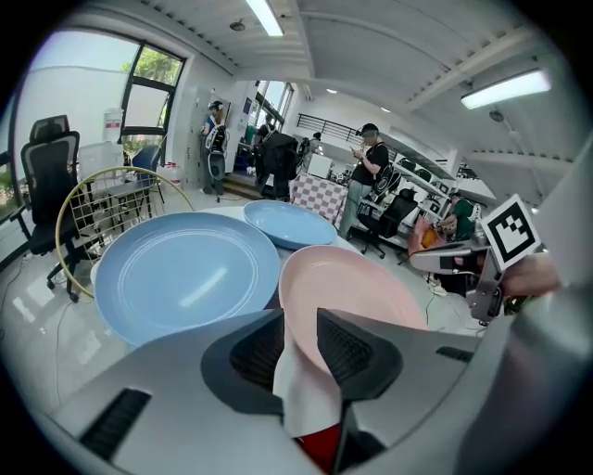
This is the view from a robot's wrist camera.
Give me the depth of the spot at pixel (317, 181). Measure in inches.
61.3 in

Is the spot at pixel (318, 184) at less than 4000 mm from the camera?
Yes

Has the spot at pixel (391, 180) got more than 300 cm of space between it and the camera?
No

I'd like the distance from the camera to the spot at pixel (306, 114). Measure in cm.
527.4 cm

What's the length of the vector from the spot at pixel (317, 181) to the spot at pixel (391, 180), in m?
0.923 m

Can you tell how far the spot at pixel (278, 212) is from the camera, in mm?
426 mm

